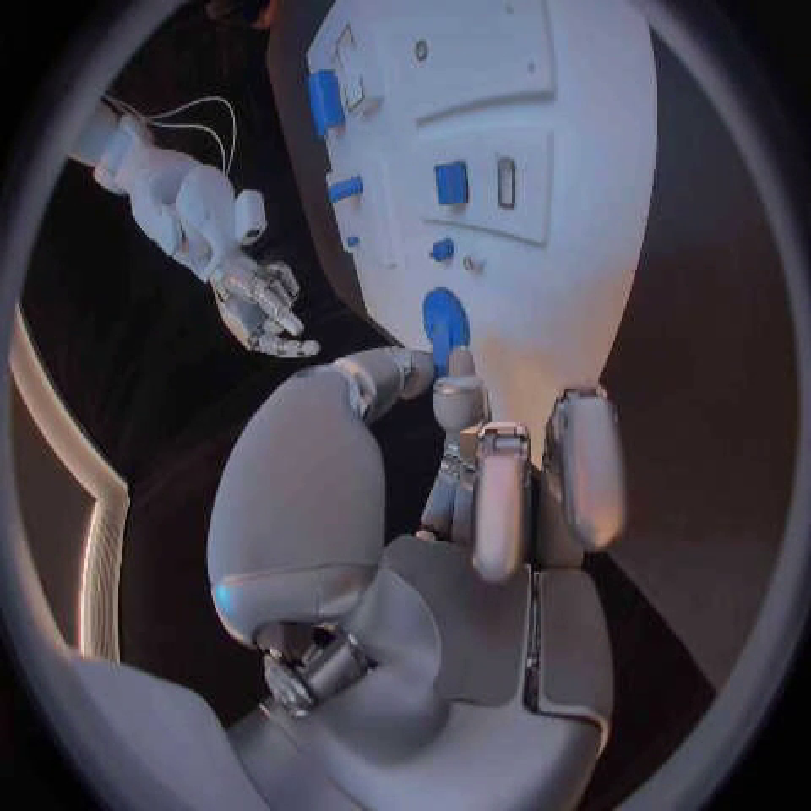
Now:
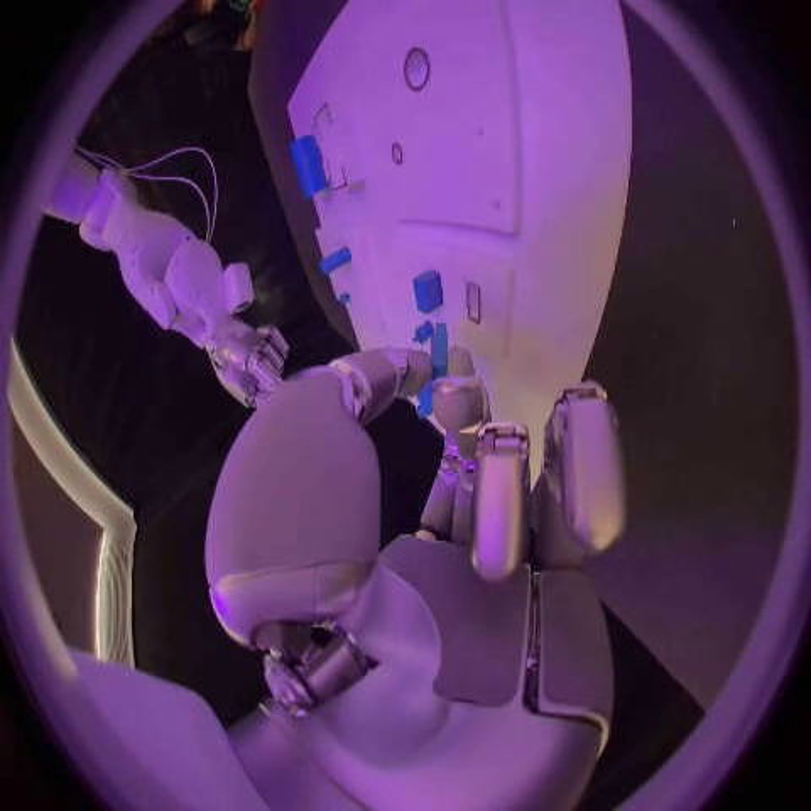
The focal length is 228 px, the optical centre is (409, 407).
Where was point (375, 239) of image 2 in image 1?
[392, 155]
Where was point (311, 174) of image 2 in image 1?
[326, 107]
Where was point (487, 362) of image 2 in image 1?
[521, 265]
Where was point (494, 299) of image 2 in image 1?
[530, 178]
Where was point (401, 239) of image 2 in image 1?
[421, 143]
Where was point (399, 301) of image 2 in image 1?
[415, 222]
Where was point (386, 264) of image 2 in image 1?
[402, 181]
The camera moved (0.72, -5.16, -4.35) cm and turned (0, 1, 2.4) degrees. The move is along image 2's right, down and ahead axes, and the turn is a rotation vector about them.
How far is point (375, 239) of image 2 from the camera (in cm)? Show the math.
Match in image 1: (392, 155)
Lens distortion: too large to triangulate
Estimated depth ≈ 20.7 cm
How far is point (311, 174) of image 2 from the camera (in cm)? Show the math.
Match in image 1: (326, 107)
Lens distortion: too large to triangulate
Estimated depth ≈ 19.8 cm
